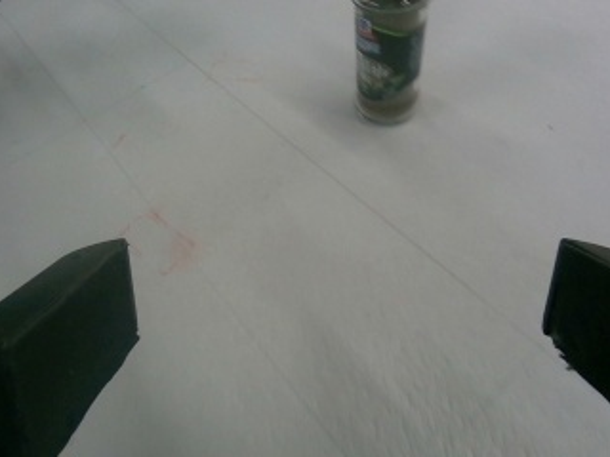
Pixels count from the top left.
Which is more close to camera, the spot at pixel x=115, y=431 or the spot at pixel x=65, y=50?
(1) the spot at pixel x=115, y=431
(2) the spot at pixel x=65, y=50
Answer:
(1) the spot at pixel x=115, y=431
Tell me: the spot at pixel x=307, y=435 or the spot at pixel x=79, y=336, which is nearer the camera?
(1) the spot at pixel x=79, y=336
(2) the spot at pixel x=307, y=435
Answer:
(1) the spot at pixel x=79, y=336
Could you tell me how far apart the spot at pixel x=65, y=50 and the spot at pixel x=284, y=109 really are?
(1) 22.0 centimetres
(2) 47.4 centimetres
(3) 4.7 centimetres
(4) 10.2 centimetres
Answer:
(1) 22.0 centimetres
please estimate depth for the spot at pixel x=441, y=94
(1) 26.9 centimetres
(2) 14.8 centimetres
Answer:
(1) 26.9 centimetres
